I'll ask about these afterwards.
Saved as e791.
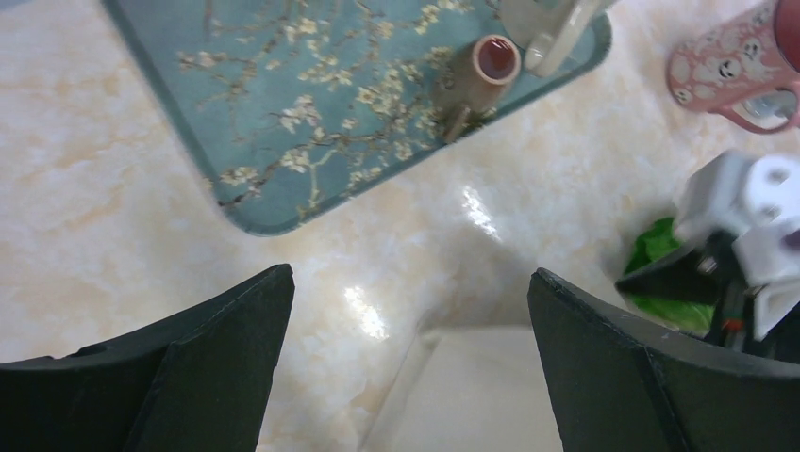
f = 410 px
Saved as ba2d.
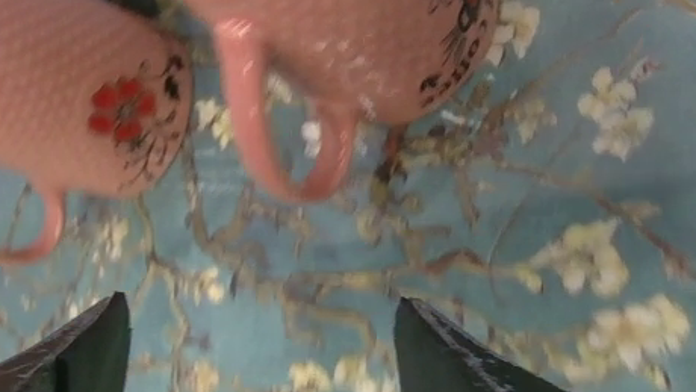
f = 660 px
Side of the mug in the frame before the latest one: right.
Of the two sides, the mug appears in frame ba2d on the left.
